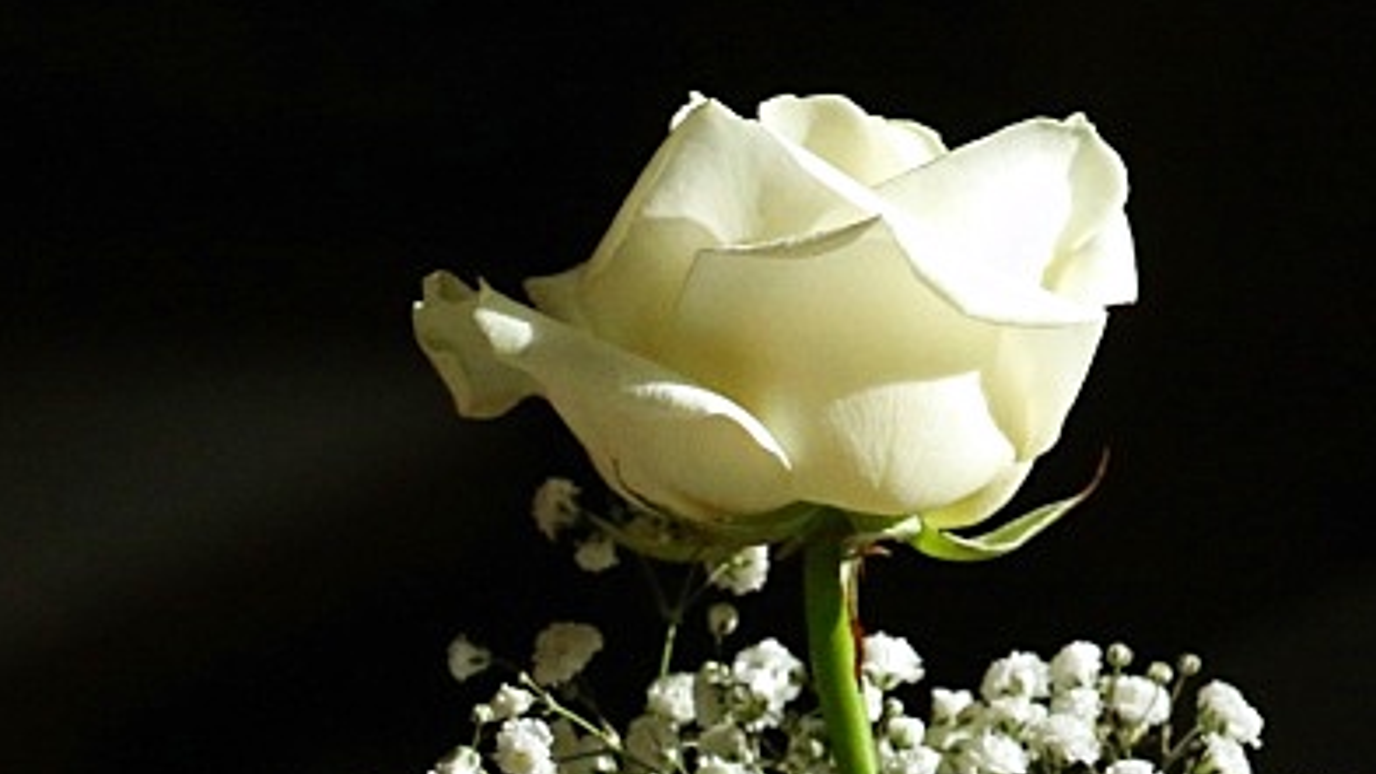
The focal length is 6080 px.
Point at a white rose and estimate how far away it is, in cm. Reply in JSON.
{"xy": [814, 313], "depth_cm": 61.6}
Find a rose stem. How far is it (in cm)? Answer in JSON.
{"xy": [856, 747], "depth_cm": 64.5}
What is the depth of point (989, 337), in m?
0.623
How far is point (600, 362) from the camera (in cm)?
62.4
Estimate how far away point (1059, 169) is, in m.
0.642
